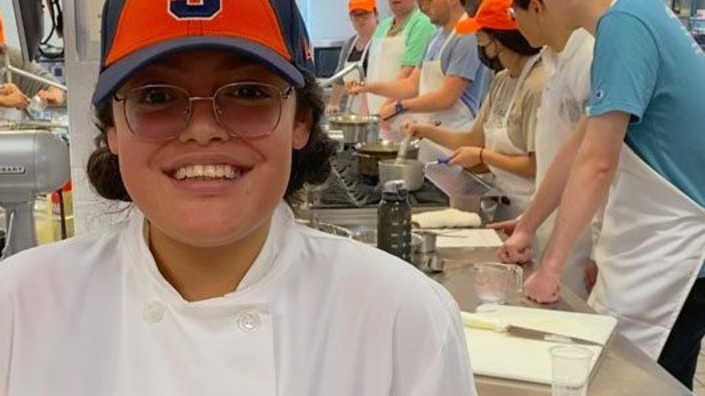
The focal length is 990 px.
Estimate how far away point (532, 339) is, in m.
1.890
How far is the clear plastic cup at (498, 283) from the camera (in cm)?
228.5
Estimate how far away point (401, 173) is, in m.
3.328
